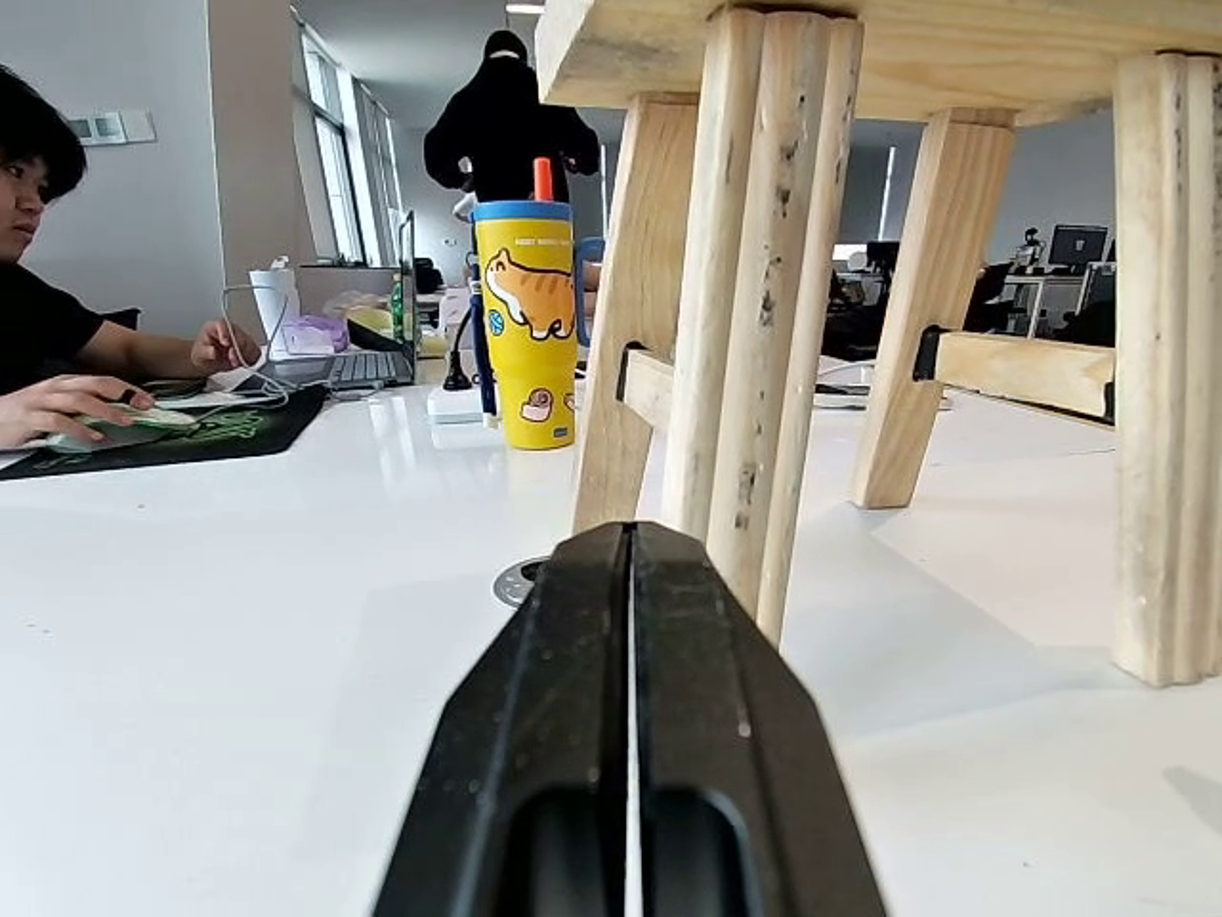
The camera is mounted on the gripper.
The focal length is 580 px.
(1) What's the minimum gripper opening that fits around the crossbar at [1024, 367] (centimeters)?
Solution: It measures about 2.5 centimeters.
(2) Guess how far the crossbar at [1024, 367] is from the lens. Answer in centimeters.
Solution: Roughly 24.4 centimeters.
